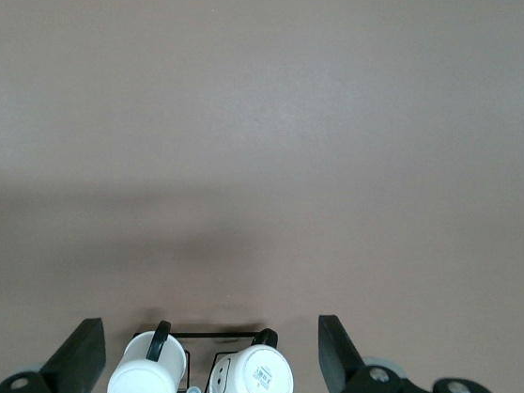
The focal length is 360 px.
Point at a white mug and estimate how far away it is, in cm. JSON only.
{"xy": [146, 376], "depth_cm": 44.3}
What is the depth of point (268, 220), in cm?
58.2
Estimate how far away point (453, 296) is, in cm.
60.2
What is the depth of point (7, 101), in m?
0.551
